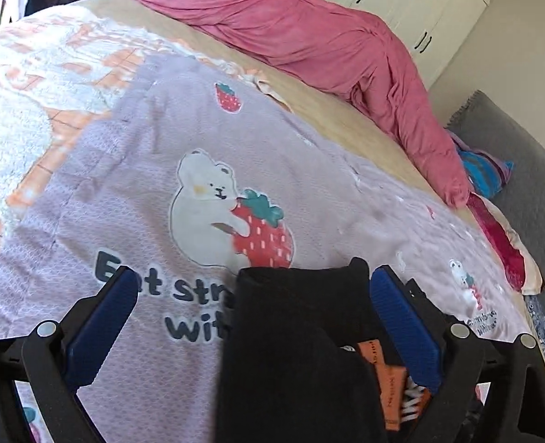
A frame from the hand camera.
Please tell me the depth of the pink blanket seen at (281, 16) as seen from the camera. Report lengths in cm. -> 74.7 centimeters
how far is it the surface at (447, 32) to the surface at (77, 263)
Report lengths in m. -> 3.166 meters
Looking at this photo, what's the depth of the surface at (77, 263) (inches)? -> 6.6 inches
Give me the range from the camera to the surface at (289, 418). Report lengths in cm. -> 16.9 centimeters
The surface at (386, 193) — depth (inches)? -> 23.3 inches
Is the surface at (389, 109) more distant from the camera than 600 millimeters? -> Yes
